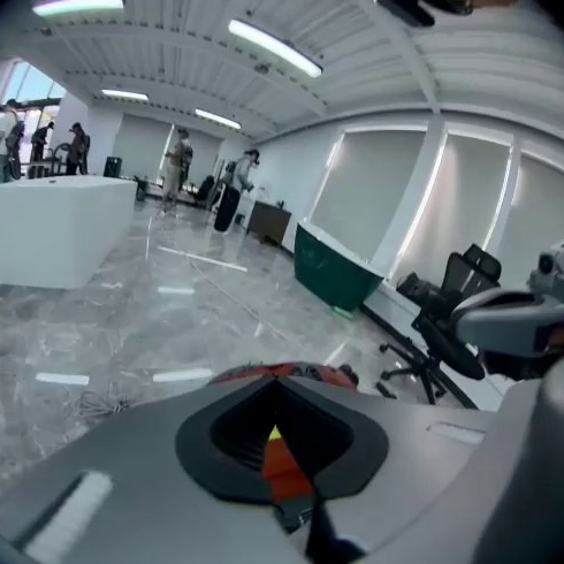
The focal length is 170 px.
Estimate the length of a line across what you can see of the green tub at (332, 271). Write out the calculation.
Actual span ≈ 97.2 cm
Edges: (295, 245), (366, 297)
Apparent span = √((366 − 295)² + (297 − 245)²) = 88 px
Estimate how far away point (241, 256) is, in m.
2.17
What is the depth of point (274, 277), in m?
1.88
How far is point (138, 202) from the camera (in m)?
3.38
